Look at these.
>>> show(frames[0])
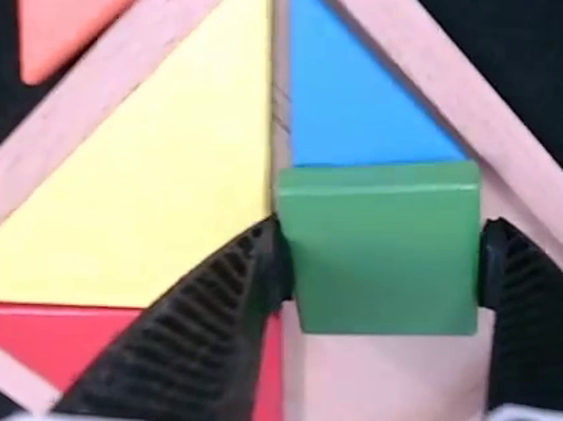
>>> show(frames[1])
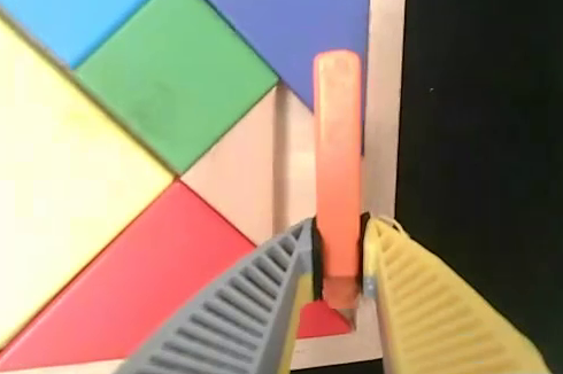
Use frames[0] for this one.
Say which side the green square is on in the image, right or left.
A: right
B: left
A
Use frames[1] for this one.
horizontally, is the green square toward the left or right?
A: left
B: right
A
